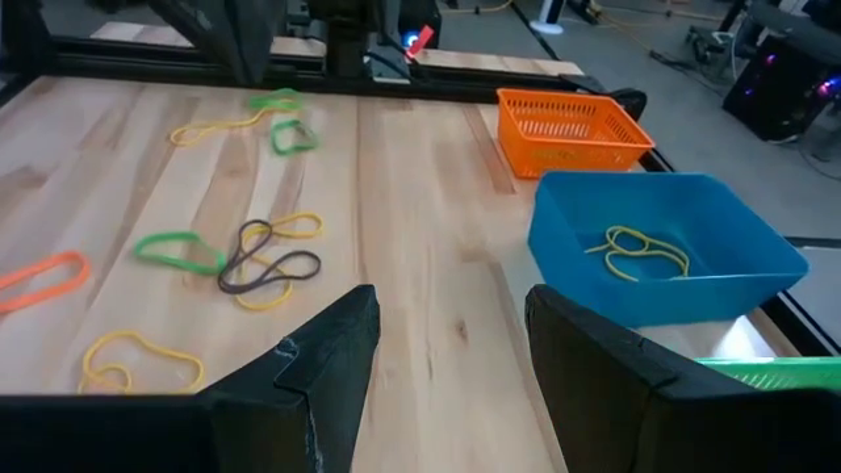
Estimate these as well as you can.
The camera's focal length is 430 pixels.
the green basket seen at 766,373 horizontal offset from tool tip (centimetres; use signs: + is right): 20.5
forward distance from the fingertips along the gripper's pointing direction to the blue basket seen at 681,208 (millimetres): 303
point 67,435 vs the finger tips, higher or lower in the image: lower
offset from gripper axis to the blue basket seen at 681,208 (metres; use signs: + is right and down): 0.247, 0.069
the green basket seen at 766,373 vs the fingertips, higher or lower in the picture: lower
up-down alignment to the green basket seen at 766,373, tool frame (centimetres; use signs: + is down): 11.9
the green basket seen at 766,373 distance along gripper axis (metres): 0.119
